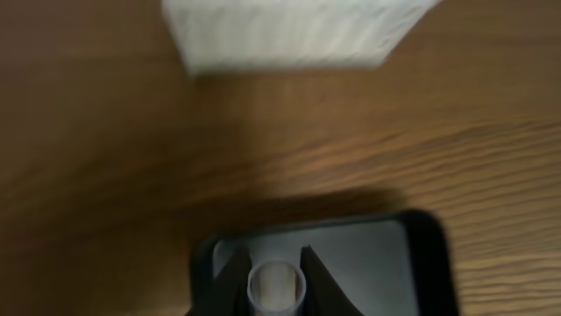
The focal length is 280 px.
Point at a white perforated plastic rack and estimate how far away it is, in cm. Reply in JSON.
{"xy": [237, 35], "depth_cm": 21.9}
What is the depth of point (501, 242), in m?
0.256
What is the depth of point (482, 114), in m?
0.282
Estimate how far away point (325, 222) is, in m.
0.243
